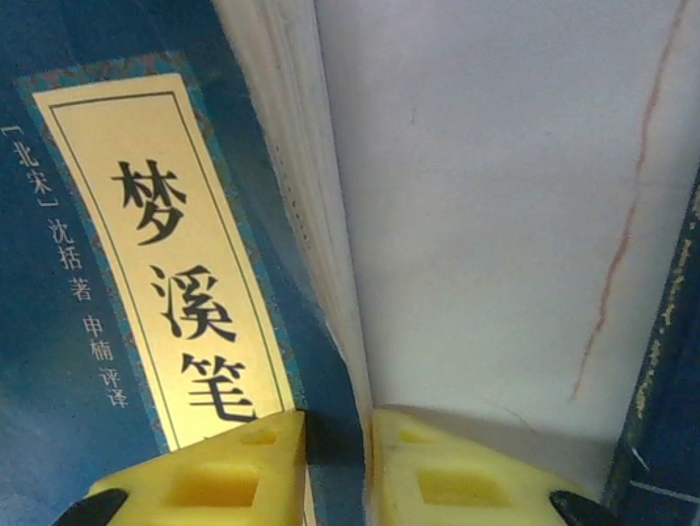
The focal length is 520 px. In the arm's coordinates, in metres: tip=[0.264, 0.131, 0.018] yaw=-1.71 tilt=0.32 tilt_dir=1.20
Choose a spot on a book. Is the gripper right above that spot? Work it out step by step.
Book: at (134, 286)
Spot straight below the gripper: (339, 435)
Error right in the picture ≈ -0.034 m
Error up in the picture ≈ 0.029 m
Picture right, in the arm's axes = (cos(yaw), sin(yaw)) = (cos(-1.71), sin(-1.71)) = (-0.139, -0.990)
Picture up, in the arm's axes = (-sin(yaw), cos(yaw)) = (0.990, -0.139)
Move = error right × picture right + error up × picture up = -0.034 × (-0.139, -0.990) + 0.029 × (0.990, -0.139) = (0.033, 0.030) m
Goal = tip + move = (0.264, 0.131) + (0.033, 0.030) = (0.297, 0.161) m
Distance to move = √(0.033² + 0.030²) = 0.045 m
Lined up (within 0.02 m)? 0.045 ≥ 0.02, so no
